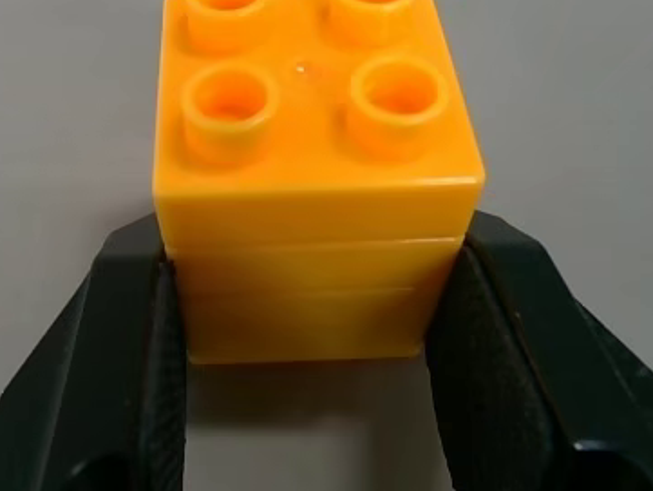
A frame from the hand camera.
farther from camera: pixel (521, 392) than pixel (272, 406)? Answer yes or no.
no
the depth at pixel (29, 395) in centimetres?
6.4 centimeters
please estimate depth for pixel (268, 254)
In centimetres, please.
7.7 centimeters
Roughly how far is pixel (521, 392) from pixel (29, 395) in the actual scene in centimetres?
4.5 centimeters
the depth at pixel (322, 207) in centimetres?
7.2 centimeters
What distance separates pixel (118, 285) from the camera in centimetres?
7.2 centimeters
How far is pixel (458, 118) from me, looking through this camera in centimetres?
7.7 centimeters
